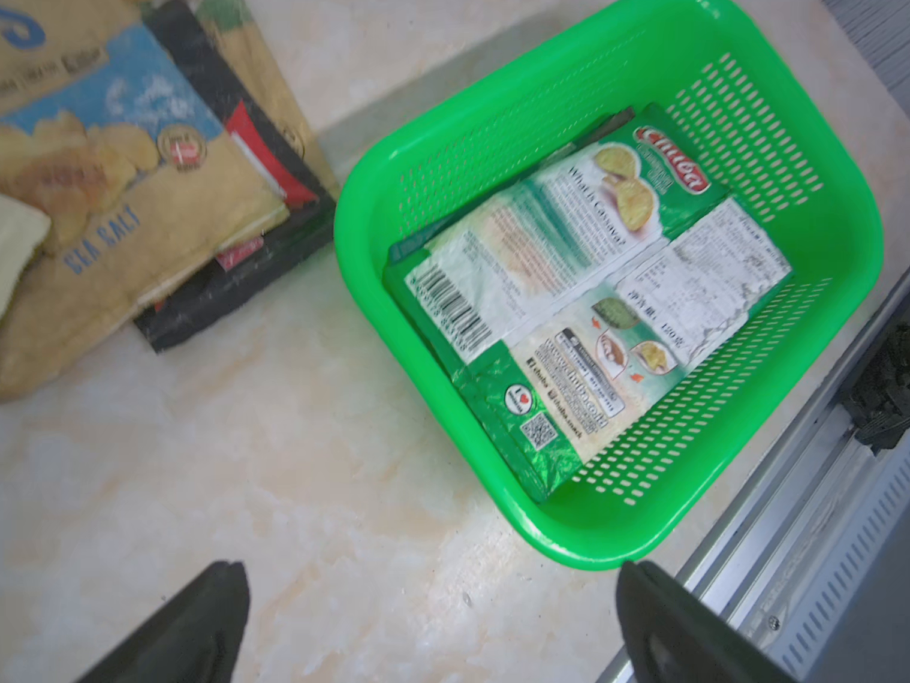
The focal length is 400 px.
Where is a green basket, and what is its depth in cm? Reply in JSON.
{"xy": [676, 49], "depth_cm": 32.2}
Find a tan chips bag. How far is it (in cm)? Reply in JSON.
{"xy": [0, 69], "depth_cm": 24.0}
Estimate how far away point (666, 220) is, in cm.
31.1
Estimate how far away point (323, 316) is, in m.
0.299
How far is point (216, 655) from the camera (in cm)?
8.3
